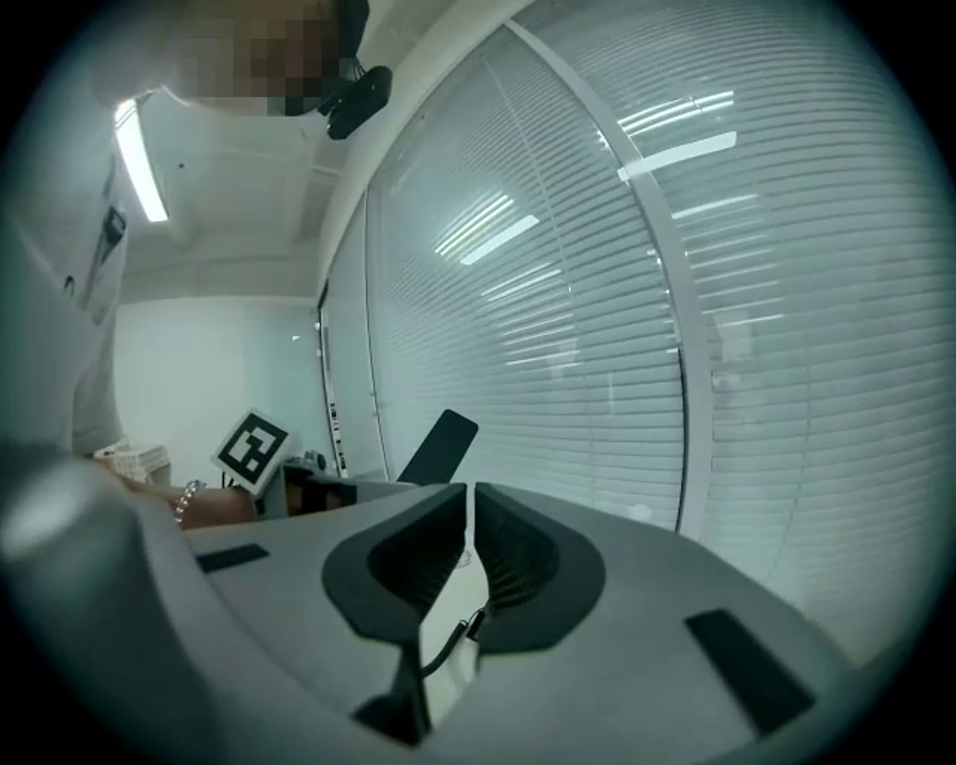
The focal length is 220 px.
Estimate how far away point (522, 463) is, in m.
0.462
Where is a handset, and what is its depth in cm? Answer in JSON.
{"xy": [441, 444], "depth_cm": 23.8}
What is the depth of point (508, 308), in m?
0.452
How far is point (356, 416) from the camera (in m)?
1.195
